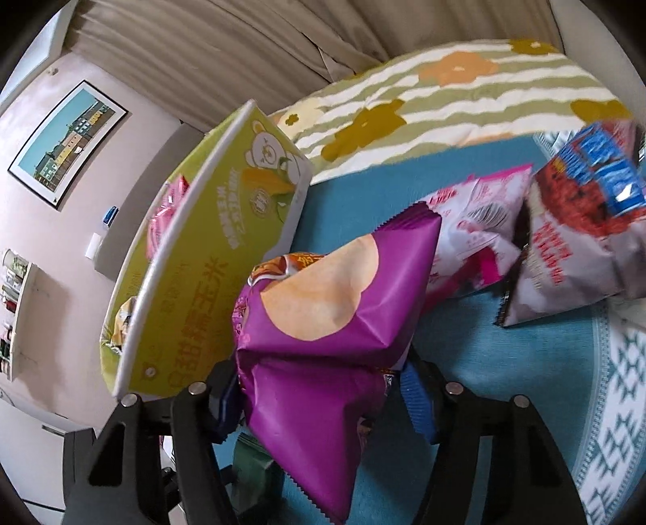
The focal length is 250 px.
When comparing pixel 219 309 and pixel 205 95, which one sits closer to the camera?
pixel 219 309

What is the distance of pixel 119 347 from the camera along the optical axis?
212mm

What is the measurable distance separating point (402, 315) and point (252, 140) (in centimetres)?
21.1

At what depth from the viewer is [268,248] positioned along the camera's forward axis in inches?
8.70

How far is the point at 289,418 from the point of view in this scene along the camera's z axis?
6.8 cm

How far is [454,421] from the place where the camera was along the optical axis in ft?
0.189

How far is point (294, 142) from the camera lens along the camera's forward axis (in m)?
0.823

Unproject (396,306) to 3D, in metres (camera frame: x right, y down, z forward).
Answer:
(0.023, 0.010, 0.077)

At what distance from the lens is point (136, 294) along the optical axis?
0.301 metres

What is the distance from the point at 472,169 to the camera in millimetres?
169

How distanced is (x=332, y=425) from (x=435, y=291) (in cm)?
9.5

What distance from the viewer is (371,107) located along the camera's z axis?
0.628 m

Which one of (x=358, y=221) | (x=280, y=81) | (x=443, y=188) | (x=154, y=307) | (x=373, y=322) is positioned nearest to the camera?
(x=373, y=322)

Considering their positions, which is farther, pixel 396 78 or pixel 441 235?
pixel 396 78

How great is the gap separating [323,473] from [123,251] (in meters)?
1.354

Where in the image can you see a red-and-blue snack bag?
(577, 242)

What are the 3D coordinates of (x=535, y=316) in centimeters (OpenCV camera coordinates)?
(10.9, 2.1, 9.3)

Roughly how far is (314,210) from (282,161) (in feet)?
0.210
